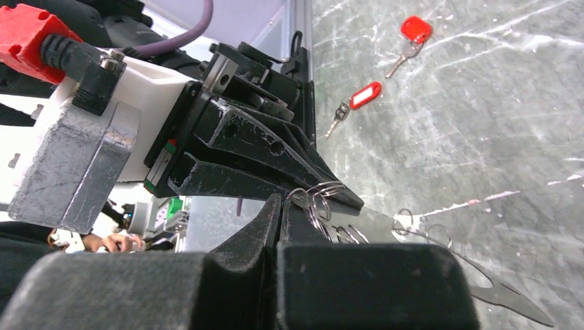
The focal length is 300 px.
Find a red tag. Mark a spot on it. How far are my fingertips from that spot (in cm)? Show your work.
Where the fingertips would meet: pixel (285, 201), depth ≈ 14.9 cm
Red tag: pixel (416, 29), depth ≈ 33.0 cm
Ahead = object depth - fingertip depth = 33.0 - 14.9 = 18.1 cm
Right of the fingertips ≈ 13.9 cm
Down from the fingertips ≈ -16.8 cm
Distance = √(ahead² + right² + down²) = √(18.1² + 13.9² + (-16.8)²) = 28.3 cm
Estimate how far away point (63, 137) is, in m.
0.086
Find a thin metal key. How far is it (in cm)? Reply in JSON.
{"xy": [412, 47], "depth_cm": 33.1}
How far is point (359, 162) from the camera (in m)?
0.350
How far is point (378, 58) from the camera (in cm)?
37.4
